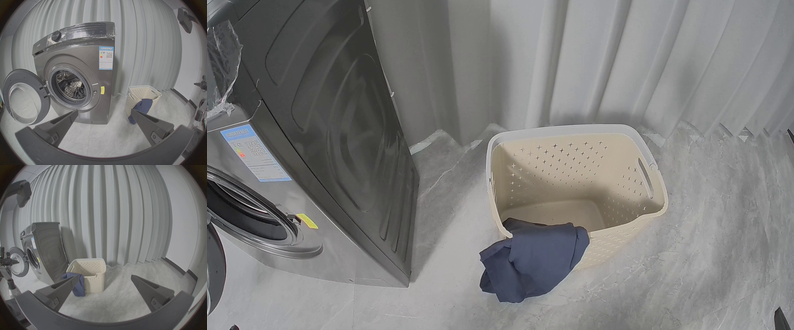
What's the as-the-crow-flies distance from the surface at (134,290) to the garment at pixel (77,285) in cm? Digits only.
65.5
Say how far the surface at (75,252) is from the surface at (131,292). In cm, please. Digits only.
101.4
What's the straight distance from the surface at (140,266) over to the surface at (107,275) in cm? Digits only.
69.6
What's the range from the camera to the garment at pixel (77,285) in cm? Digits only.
41.0
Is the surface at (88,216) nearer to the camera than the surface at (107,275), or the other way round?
surface at (88,216)
